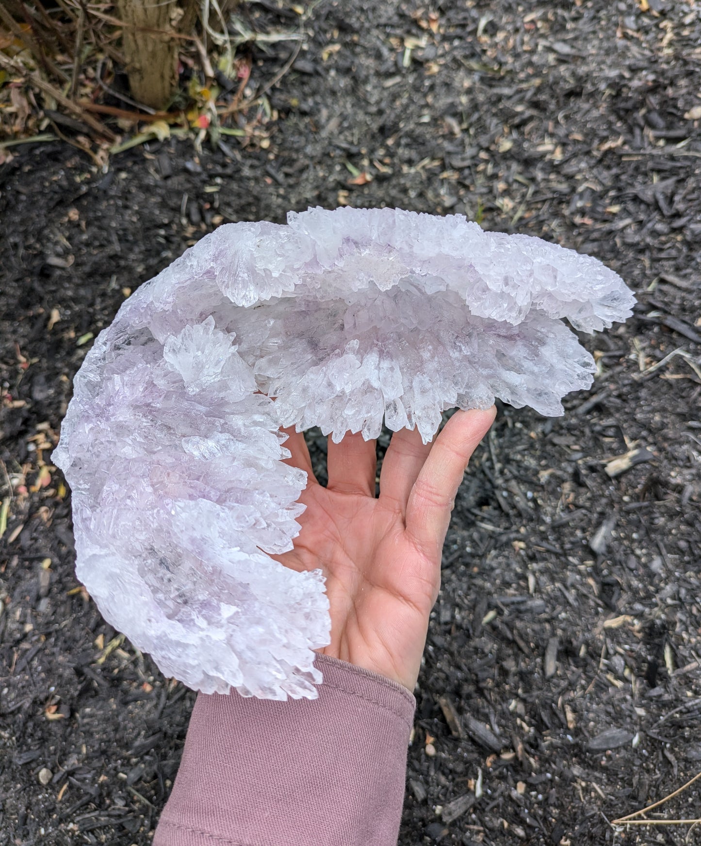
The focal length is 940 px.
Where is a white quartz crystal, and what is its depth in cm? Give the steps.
Pixel: (320, 369)
Endpoints: (88, 585), (532, 238)
Apparent span = √((532 − 88)² + (585 − 238)²) = 564 px
Actual span ≈ 21.5 cm
Depth = focal length × actual span / apparent span = 940 × 21.5 / 564 = 35.8 cm
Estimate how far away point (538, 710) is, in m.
0.451
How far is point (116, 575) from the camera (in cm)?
33.5
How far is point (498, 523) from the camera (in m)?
0.472
